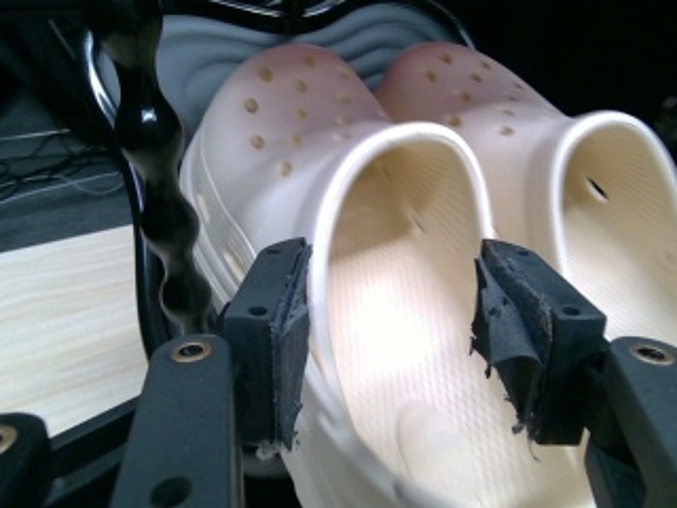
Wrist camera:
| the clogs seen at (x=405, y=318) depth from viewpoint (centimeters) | 18.0 |
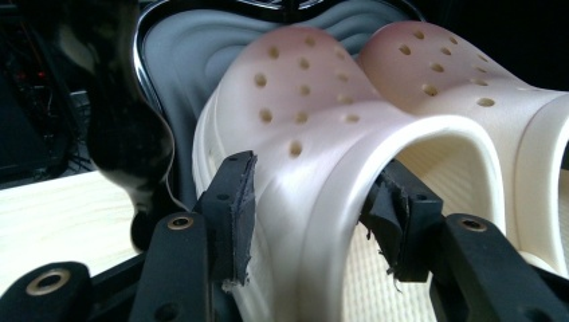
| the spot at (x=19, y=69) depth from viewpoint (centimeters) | 138.9 |
